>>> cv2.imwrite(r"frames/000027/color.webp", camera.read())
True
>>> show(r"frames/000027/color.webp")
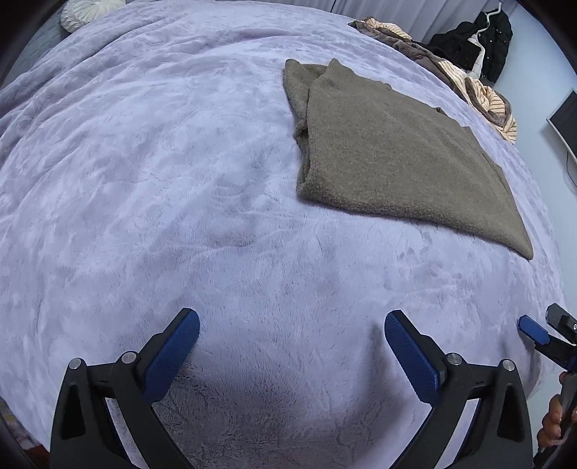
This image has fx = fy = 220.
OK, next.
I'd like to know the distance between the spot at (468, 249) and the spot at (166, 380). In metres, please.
About 0.251 m
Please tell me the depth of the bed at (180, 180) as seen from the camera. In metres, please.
About 0.139 m
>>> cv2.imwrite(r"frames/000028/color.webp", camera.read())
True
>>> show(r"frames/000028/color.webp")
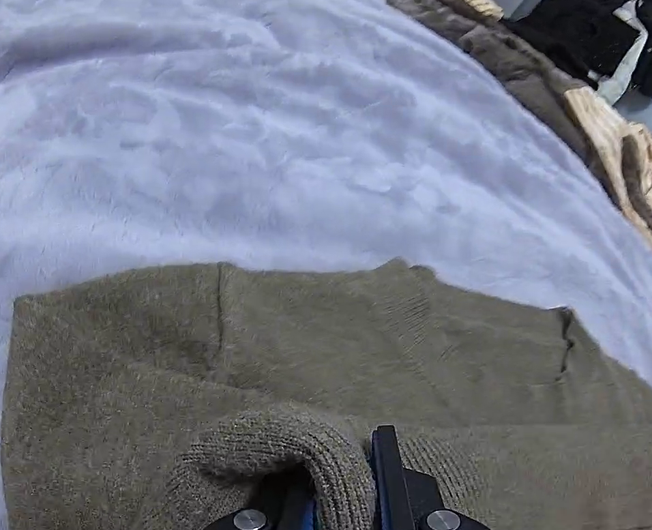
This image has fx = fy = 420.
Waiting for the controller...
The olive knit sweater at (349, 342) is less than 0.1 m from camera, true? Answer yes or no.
No
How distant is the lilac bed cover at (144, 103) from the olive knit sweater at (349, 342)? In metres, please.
About 0.171 m
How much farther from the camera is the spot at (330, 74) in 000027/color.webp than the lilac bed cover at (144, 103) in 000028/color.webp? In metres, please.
0.033 m
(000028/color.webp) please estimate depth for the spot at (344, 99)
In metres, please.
About 0.298 m
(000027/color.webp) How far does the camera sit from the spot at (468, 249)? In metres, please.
About 0.168 m
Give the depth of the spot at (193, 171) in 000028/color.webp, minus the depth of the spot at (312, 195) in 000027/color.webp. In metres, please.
0.048 m
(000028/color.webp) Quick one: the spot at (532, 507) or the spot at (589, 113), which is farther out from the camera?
The spot at (589, 113)
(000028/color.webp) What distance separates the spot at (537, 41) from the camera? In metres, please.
About 0.724 m
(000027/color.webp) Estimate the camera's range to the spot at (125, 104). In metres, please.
About 0.166 m
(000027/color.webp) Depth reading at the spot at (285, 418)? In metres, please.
About 0.092 m
